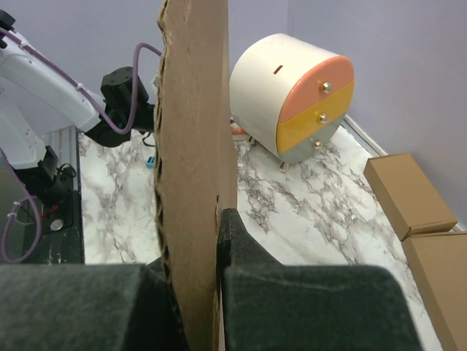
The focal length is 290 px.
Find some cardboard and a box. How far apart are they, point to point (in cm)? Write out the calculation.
Cardboard: at (414, 208), depth ≈ 54.6 cm
Box: at (436, 256), depth ≈ 50.1 cm
Offset in the image plane ≈ 8.1 cm
Depth offset = 54.6 − 50.1 = 4.5 cm
Straight-line distance = √(offset in the image plane² + depth offset²) = √(8.1² + 4.5²) = 9.3 cm
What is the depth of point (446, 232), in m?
0.526
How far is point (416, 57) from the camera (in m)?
0.550
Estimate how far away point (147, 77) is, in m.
0.880
